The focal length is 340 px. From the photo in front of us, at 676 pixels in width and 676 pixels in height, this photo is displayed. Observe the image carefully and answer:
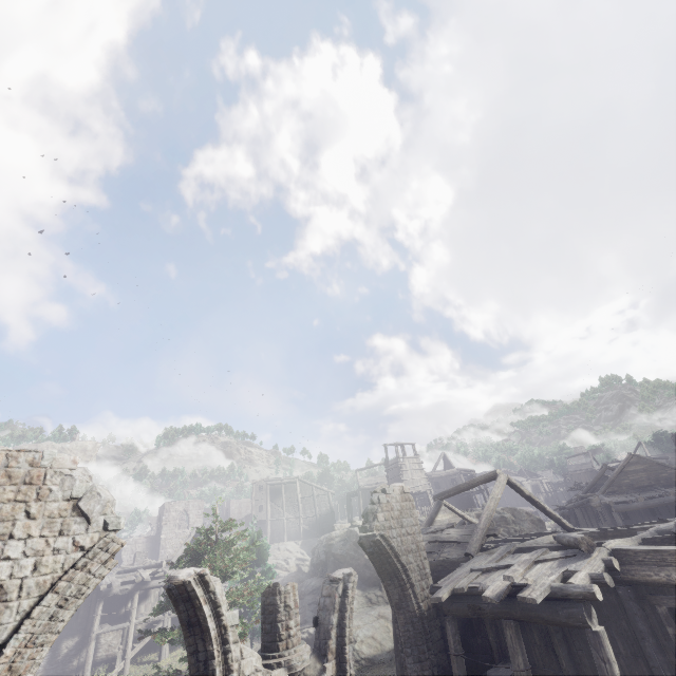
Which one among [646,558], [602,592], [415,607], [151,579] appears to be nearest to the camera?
[646,558]

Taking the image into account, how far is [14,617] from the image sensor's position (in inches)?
218

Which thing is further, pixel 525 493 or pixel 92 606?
pixel 92 606

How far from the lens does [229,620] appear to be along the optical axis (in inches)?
294

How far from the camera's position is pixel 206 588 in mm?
7359

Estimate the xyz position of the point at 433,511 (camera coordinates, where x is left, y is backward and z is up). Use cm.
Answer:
(-544, -1925, -990)

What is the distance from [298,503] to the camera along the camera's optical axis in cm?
5119

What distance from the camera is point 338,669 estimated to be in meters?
8.83

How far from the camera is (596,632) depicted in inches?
312

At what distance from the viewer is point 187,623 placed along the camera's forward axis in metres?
7.18

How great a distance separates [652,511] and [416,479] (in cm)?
2170

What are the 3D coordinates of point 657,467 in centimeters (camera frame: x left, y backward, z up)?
(-2942, -3112, -1192)

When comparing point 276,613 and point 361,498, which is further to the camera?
point 361,498

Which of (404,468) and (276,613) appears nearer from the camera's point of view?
(276,613)

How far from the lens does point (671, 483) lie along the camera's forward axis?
3033 centimetres

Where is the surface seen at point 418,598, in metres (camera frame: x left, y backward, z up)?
(-2.83, -11.85, -9.13)

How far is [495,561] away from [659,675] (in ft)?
13.5

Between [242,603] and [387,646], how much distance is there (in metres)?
11.6

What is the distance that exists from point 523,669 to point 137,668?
1140 inches

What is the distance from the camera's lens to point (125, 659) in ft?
78.0

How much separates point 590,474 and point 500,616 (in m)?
78.7

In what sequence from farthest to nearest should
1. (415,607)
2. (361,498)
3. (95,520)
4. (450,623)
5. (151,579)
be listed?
1. (361,498)
2. (151,579)
3. (415,607)
4. (450,623)
5. (95,520)

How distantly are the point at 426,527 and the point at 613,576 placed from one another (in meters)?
9.95
